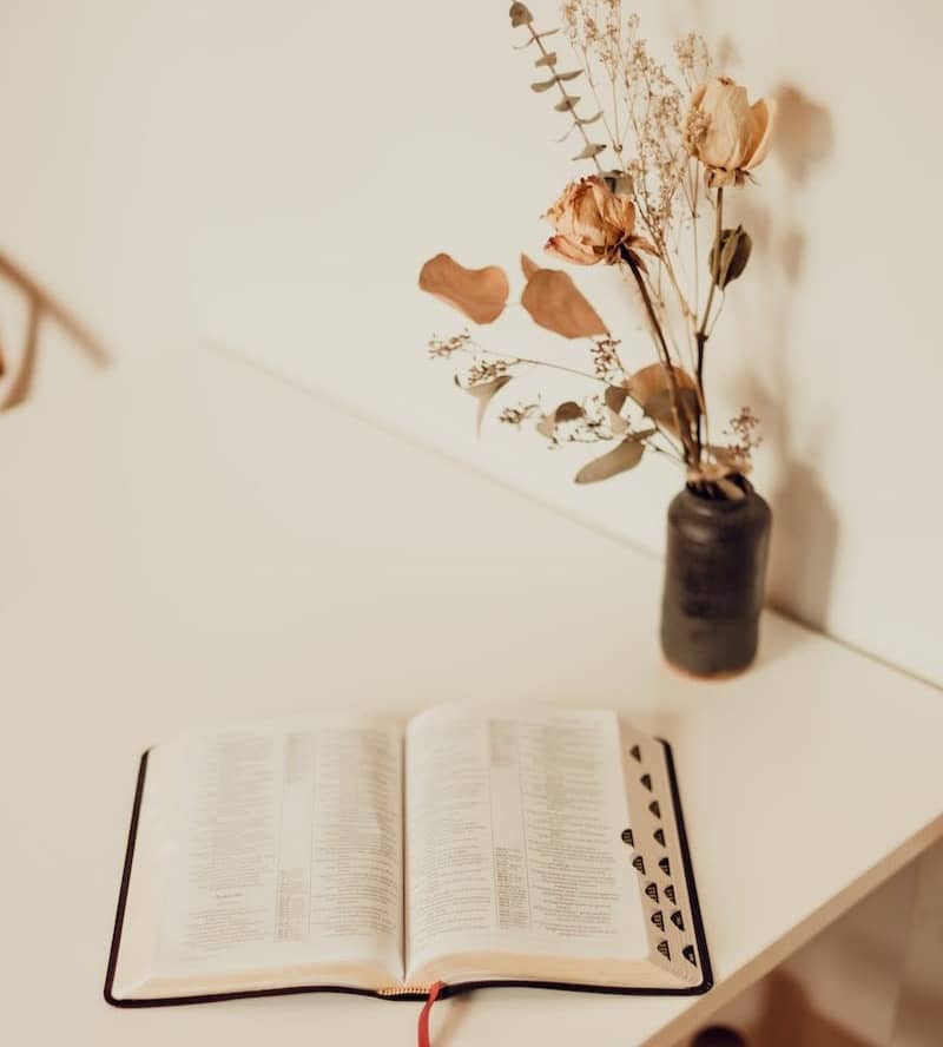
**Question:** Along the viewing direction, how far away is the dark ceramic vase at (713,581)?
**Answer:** Maybe 126.9 cm.

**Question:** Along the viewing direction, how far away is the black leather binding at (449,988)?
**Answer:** Maybe 109.2 cm.

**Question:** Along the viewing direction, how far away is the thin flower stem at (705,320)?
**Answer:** Maybe 118.2 cm.

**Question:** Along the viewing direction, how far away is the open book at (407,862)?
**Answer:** Maybe 117.3 cm.

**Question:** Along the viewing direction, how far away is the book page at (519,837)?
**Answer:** Maybe 116.7 cm.

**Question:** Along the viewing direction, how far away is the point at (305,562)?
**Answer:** Maybe 147.1 cm.

